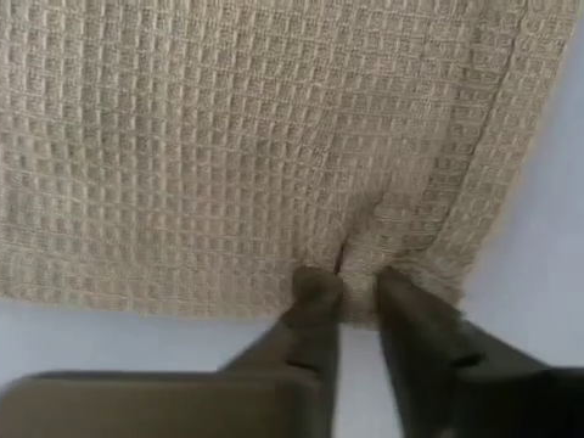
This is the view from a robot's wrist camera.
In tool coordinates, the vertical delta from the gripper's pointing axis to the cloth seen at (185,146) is 4 centimeters up.
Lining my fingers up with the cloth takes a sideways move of 4 centimeters left.
